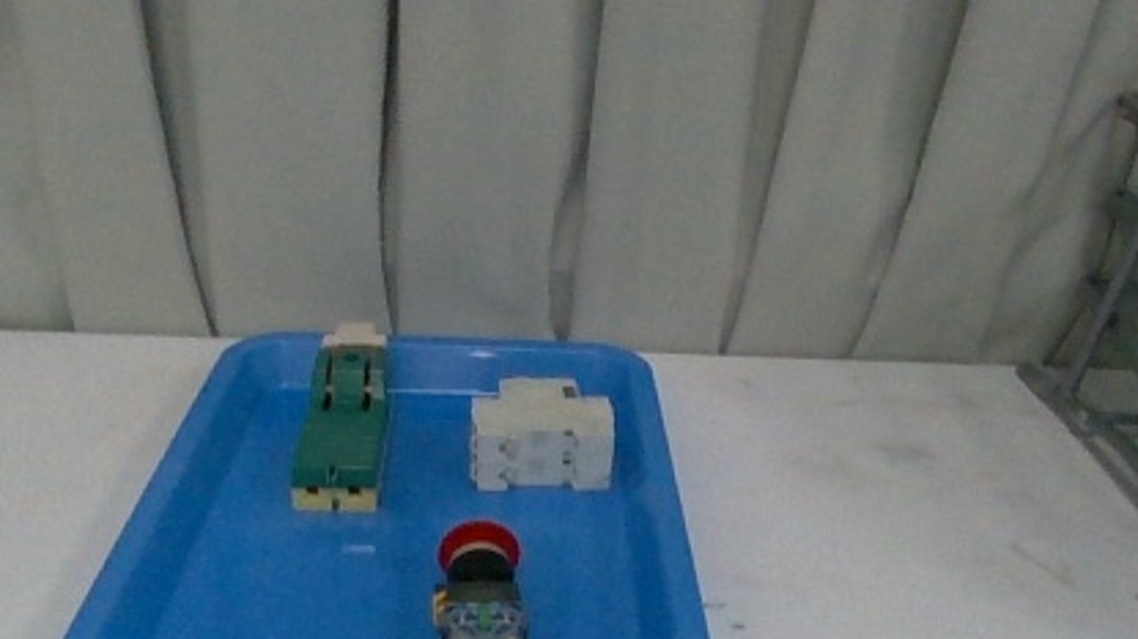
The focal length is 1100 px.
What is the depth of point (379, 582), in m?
0.524
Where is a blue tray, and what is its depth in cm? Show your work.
Location: (283, 615)
Opposite edges: (131, 518), (687, 545)
Size in pixels = √((687 − 131)² + (545 − 518)²) = 557 px
Real size ≈ 26.0 cm
Depth = focal length × real size ÷ size in pixels = 1100 × 26.0 ÷ 557 = 51.3 cm
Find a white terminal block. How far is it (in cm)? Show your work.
Location: (541, 431)
Opposite edges: (473, 434), (612, 434)
Size in pixels = 612 − 473 = 139 px
Real size ≈ 7.4 cm
Depth = focal length × real size ÷ size in pixels = 1100 × 7.4 ÷ 139 = 58.6 cm
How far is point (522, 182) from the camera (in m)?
0.672
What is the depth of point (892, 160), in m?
0.670
